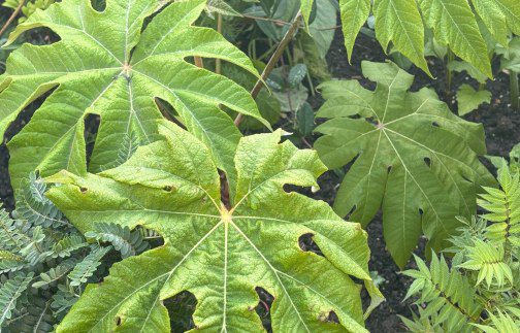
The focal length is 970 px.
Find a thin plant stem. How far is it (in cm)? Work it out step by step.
Pixel: (272, 61)
Endpoints: (235, 124), (300, 10)
Size in the image = sqrt((300 - 235)^2 + (124 - 10)^2) = 131 px
True size ≈ 25.0 cm
Distance from the camera = focal length * true size / size in the image = 970 * 25.0 / 131 = 185.1 cm
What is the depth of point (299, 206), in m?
1.500
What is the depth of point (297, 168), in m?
1.528
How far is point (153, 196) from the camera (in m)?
1.474
